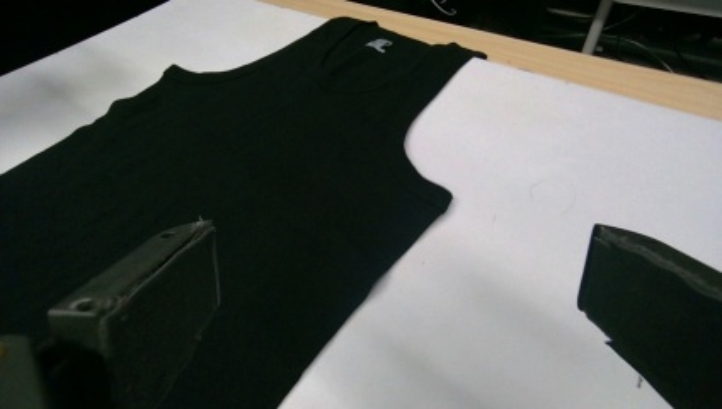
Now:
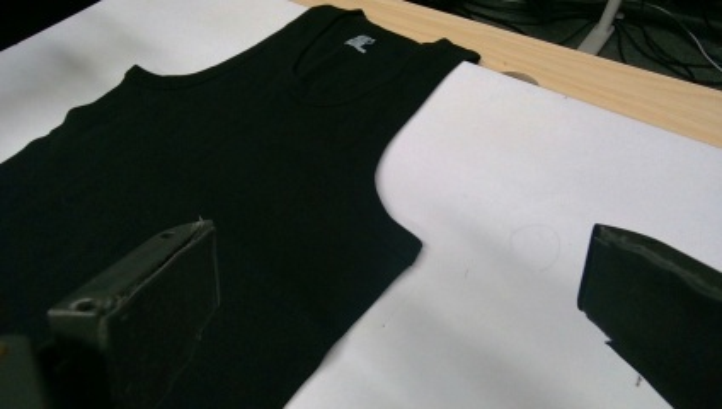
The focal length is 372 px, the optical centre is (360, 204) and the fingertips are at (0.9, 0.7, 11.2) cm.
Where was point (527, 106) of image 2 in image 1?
[533, 90]
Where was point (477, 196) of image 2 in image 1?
[498, 159]
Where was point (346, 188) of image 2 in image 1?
[379, 155]
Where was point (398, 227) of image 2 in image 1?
[430, 184]
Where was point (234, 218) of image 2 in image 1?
[275, 182]
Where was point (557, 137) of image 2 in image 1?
[563, 112]
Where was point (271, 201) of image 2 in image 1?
[310, 167]
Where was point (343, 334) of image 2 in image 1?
[388, 269]
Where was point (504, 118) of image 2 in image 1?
[515, 99]
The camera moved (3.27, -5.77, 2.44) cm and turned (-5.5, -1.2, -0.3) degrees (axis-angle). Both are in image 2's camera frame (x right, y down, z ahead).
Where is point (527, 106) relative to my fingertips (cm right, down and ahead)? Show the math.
In image 1: (533, 90)
Lens distortion: small
Corrected for the turn = (533, 90) rotated by (5.5, 1.2, 0.3) degrees = (550, 49)
Shift in y = 49 - 106 = -57 px
Pixels from centre = 49 - 204 = -155 px
Depth = (focal length * move down - pixels from centre * move ahead) / shift = (372 * (-5.77) - (-155) * 2.44) / (-57) = (-2146.44 - (-378.2)) / (-57) = -1768.24 / (-57) = 31.0 cm
Right of the camera = (x - centre x) * depth / focal length = (527 - 360) * 31.0 / 372 = 13.9 cm
Down from the camera = (y - centre y) * depth / focal length = (106 - 204) * 31.0 / 372 = -8.2 cm
From the fingertips = (right, down, depth) - fingertips = (13.9, -8.2, 31.0) - (0.9, 0.7, 11.2) = (13.0, -8.9, 19.8) cm
Would closing now pinch that exact spot? no
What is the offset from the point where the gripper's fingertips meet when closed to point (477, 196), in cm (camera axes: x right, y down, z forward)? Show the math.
In image 1: (498, 159)
Lens distortion: small
Corrected for the turn = (498, 159) rotated by (5.5, 1.2, 0.3) degrees = (510, 122)
Shift in y = 122 - 196 = -74 px
Pixels from centre = 122 - 204 = -82 px
Depth = (focal length * move down - pixels from centre * move ahead) / shift = (372 * (-5.77) - (-82) * 2.44) / (-74) = (-2146.44 - (-200.08)) / (-74) = -1946.36 / (-74) = 26.3 cm
Right of the camera = (x - centre x) * depth / focal length = (477 - 360) * 26.3 / 372 = 8.3 cm
Down from the camera = (y - centre y) * depth / focal length = (196 - 204) * 26.3 / 372 = -0.6 cm
From the fingertips = (right, down, depth) - fingertips = (8.3, -0.6, 26.3) - (0.9, 0.7, 11.2) = (7.4, -1.3, 15.1) cm
Would closing now pinch that exact spot? no
